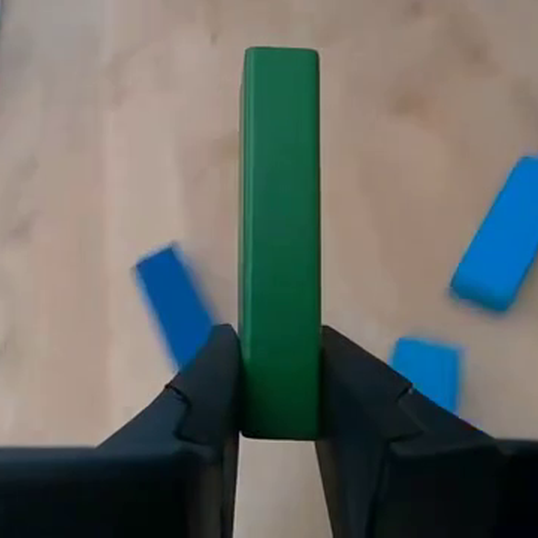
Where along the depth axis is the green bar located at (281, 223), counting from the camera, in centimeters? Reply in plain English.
The green bar located at (281, 223) appears at a camera distance of 9.2 centimeters.
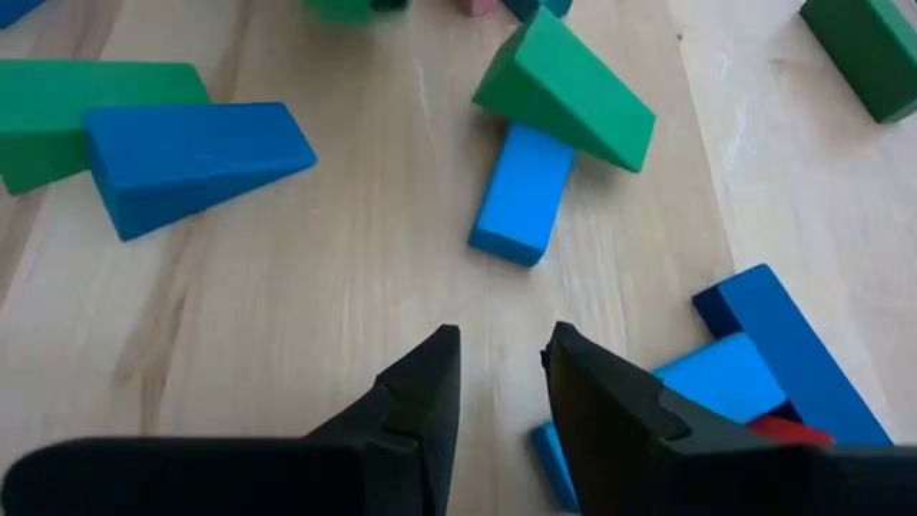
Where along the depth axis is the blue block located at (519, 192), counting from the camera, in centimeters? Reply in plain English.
The blue block located at (519, 192) appears at a camera distance of 15.3 centimeters.
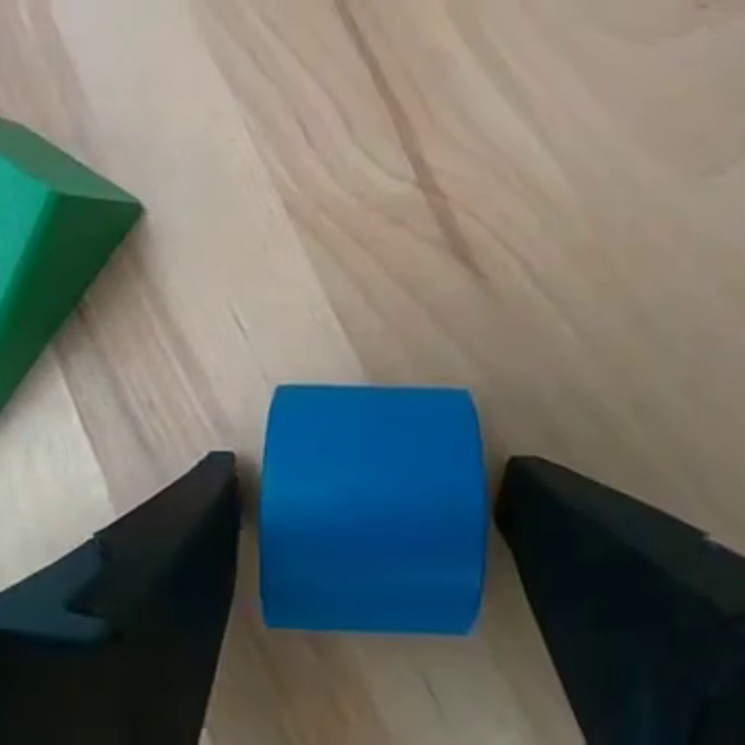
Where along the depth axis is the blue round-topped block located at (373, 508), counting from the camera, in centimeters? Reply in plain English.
The blue round-topped block located at (373, 508) appears at a camera distance of 8.4 centimeters.
